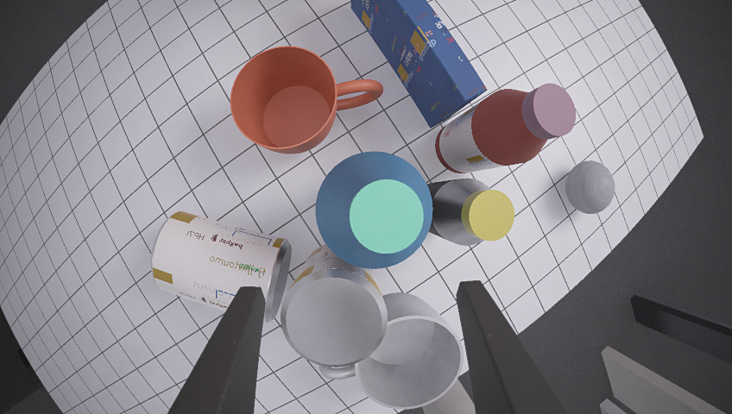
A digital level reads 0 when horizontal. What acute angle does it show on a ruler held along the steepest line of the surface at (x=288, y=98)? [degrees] 0 degrees
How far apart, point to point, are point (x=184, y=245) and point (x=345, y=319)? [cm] 14.2cm
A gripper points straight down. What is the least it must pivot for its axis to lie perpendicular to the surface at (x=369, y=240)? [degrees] 0 degrees
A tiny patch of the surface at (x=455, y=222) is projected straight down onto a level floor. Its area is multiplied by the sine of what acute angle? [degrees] 22 degrees
